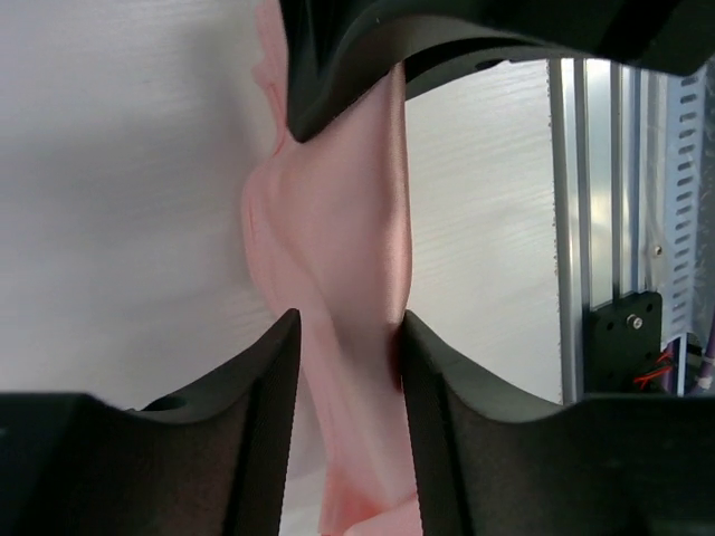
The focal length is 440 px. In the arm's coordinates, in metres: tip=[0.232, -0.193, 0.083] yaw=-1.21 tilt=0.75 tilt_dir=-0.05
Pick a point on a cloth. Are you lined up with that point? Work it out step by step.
Cloth: pixel (335, 223)
Where the gripper would land if lowered straight down: (348, 324)
Error right in the picture ≈ -0.003 m
Error up in the picture ≈ 0.034 m
Picture right, in the arm's axes = (cos(yaw), sin(yaw)) = (cos(-1.21), sin(-1.21)) = (0.353, -0.936)
Picture up, in the arm's axes = (-sin(yaw), cos(yaw)) = (0.936, 0.353)
Move = error right * picture right + error up * picture up = -0.003 * (0.353, -0.936) + 0.034 * (0.936, 0.353) = (0.031, 0.015) m
New position = tip + move = (0.232, -0.193) + (0.031, 0.015) = (0.263, -0.178) m
Length of the move = sqrt(0.031^2 + 0.015^2) = 0.034 m
Lined up (within 0.02 m)? 0.034 >= 0.02, so no
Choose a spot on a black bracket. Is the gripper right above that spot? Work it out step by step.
Black bracket: pixel (628, 335)
Where the gripper would land if lowered straight down: (348, 324)
Error right in the picture ≈ 0.250 m
Error up in the picture ≈ -0.063 m
Picture right, in the arm's axes = (cos(yaw), sin(yaw)) = (cos(-1.21), sin(-1.21)) = (0.353, -0.936)
Picture up, in the arm's axes = (-sin(yaw), cos(yaw)) = (0.936, 0.353)
Move = error right * picture right + error up * picture up = 0.250 * (0.353, -0.936) + (-0.063) * (0.936, 0.353) = (0.029, -0.256) m
New position = tip + move = (0.232, -0.193) + (0.029, -0.256) = (0.261, -0.449) m
Length of the move = sqrt(0.029^2 + (-0.256)^2) = 0.258 m
Lined up (within 0.02 m)? 0.258 >= 0.02, so no
